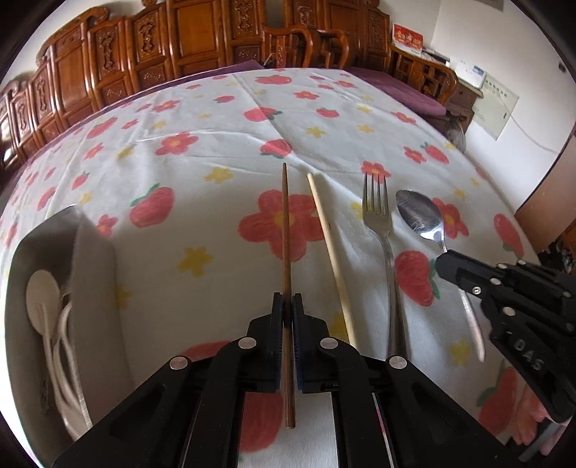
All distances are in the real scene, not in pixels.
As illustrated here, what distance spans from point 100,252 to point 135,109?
385 millimetres

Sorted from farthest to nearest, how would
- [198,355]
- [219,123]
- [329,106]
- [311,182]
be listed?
[329,106] → [219,123] → [311,182] → [198,355]

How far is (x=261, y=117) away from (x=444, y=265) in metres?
0.28

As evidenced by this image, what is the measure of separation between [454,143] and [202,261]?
1758 millimetres

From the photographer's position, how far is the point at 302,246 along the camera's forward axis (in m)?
0.17

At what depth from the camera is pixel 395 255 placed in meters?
0.17

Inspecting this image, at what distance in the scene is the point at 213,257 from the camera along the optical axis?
155 mm

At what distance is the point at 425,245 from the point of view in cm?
17.3

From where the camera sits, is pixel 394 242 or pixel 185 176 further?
pixel 185 176

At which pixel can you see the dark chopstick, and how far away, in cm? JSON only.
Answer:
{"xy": [285, 223], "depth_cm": 16.8}

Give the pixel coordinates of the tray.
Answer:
(90, 252)

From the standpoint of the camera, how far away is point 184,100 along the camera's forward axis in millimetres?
313

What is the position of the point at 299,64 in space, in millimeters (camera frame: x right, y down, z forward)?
(41, -622, 576)

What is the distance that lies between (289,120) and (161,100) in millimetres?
291

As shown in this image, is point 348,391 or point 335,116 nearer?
point 348,391

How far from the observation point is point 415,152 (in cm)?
25.6

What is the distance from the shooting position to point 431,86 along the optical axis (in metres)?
0.78

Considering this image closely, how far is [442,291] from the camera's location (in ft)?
0.49

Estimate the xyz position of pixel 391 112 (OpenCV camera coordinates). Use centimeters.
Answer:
(19.3, -24.8, 32.7)
